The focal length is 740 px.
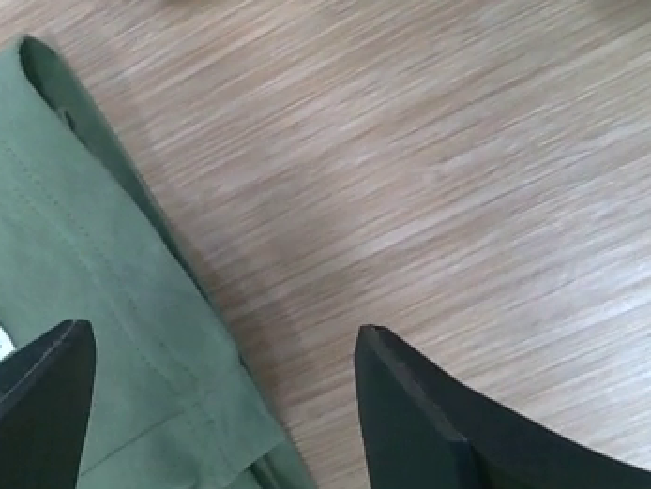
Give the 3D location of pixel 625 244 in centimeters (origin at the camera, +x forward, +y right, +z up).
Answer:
(19.7, 7.6, 0.0)

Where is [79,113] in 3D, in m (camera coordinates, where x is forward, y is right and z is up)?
(0.213, -0.073, 0.039)

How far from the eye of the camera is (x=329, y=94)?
20.9 centimetres

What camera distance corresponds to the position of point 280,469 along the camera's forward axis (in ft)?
0.663

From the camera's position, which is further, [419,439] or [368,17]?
[368,17]

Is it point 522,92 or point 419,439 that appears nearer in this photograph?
point 419,439

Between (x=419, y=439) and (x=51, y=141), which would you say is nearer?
(x=419, y=439)

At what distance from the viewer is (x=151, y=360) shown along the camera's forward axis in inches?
7.68

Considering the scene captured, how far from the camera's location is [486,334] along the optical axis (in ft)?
0.656

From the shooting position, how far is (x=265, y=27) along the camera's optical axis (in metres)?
0.212

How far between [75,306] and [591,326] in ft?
0.450

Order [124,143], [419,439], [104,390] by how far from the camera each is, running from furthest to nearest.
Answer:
[124,143] > [104,390] > [419,439]

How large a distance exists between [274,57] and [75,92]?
2.41 inches

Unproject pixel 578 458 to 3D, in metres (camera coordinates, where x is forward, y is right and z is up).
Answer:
(0.086, 0.028, -0.024)

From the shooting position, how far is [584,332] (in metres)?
0.197

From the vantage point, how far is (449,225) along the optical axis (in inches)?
7.98

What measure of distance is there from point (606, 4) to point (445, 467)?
0.500ft

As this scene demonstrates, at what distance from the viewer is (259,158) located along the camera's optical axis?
21.0 centimetres

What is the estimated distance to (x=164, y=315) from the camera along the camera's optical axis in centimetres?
19.6

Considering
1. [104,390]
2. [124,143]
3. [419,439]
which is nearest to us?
[419,439]

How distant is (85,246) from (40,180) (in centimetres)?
2.3

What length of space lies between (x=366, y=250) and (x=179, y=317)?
0.055 metres

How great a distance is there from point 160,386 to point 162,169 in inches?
2.51
